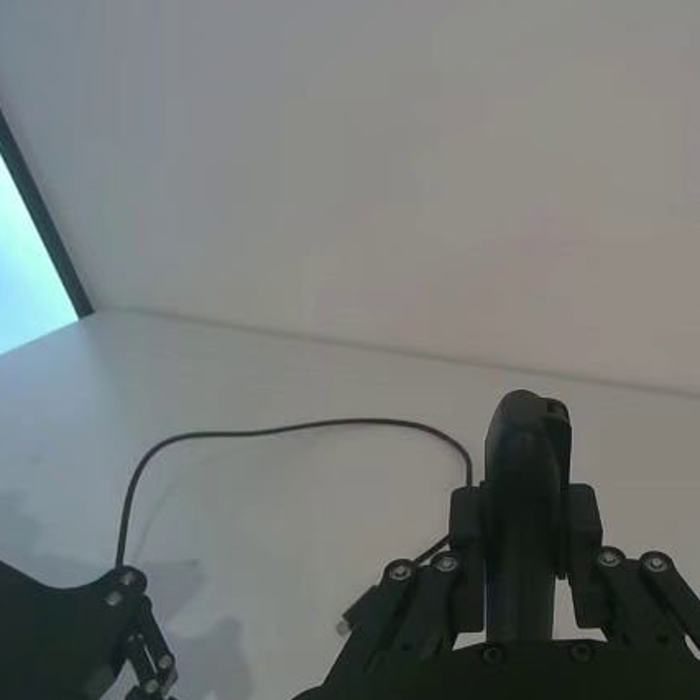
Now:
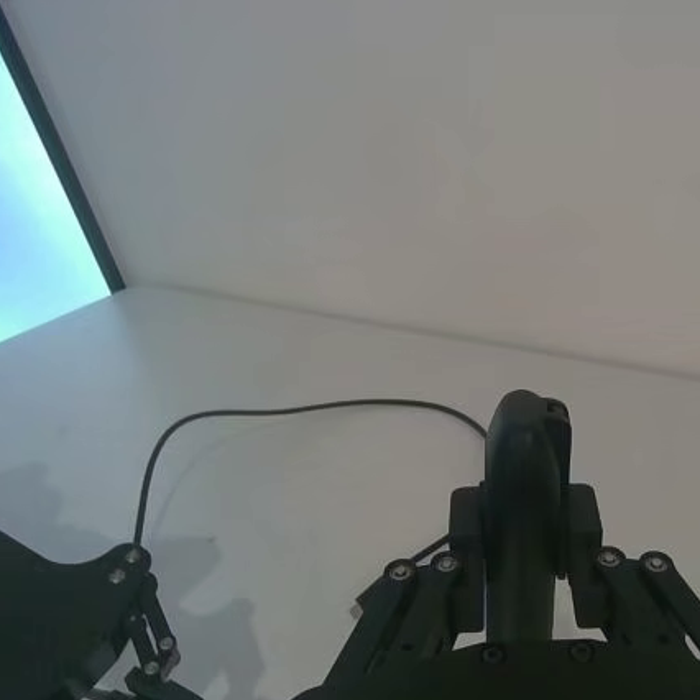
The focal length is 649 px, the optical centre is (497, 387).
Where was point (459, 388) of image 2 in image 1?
[436, 406]
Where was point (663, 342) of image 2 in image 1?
[632, 358]
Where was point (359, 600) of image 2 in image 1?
[346, 615]
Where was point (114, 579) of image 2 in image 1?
[110, 601]
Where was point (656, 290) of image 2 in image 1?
[625, 307]
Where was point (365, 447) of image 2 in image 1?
[346, 466]
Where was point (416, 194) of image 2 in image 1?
[390, 218]
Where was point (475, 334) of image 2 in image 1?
[450, 353]
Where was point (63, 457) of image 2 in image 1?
[38, 484]
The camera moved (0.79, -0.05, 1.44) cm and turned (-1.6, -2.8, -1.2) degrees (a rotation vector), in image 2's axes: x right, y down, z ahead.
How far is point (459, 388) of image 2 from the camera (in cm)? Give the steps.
Same point in image 1: (436, 406)
Lens distortion: small
With the camera's turn undone = (436, 406) rotated by (1.6, 2.8, 1.2) degrees = (468, 387)
Parallax in x = 468 − 459 = 9 px, too small to triangulate
Estimated depth ≈ 57.6 cm
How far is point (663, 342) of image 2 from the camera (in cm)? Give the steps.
Same point in image 1: (632, 358)
Lens distortion: small
With the camera's turn undone = (632, 358) rotated by (1.6, 2.8, 1.2) degrees = (666, 343)
Parallax in x = 666 − 663 = 3 px, too small to triangulate
Estimated depth ≈ 58.1 cm
